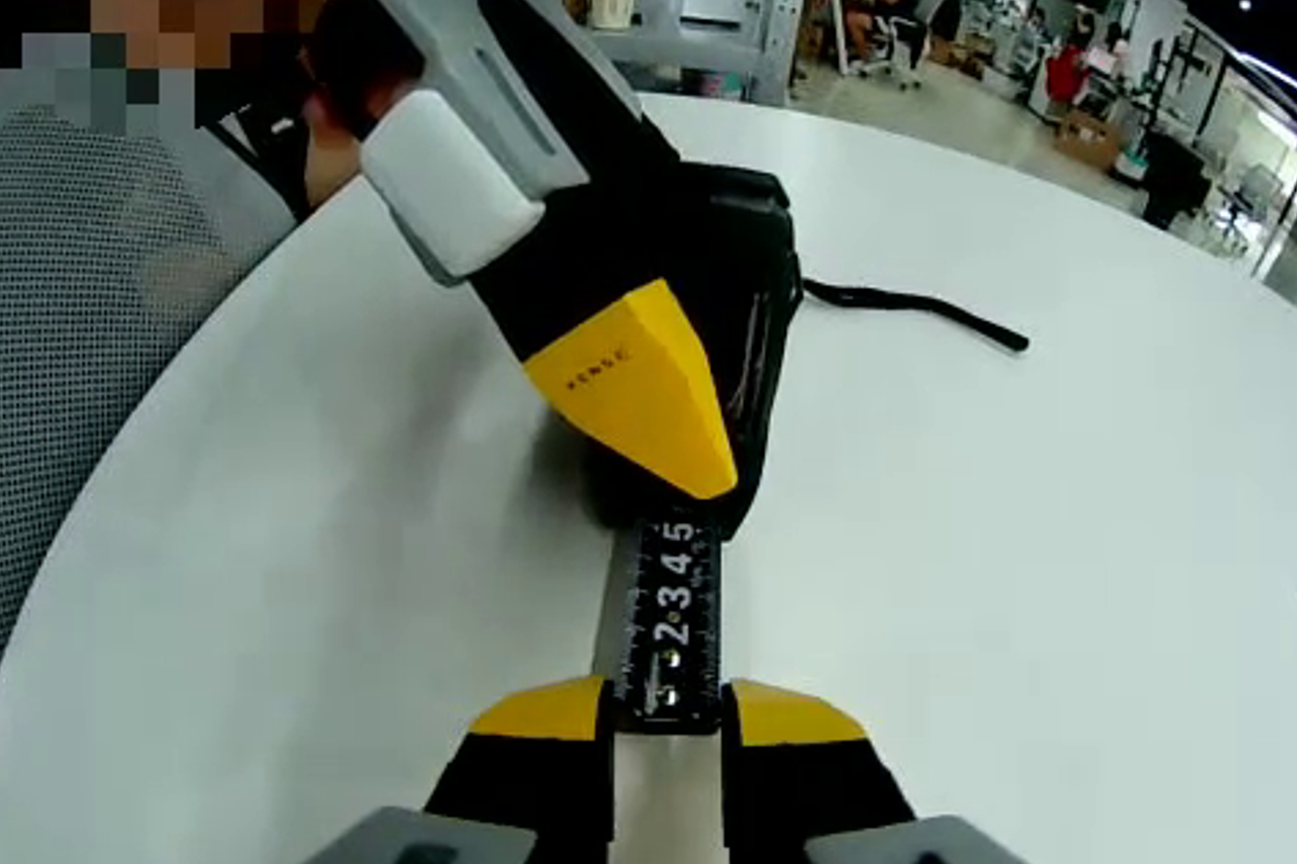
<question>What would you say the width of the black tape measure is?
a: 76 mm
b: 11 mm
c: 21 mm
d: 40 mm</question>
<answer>c</answer>
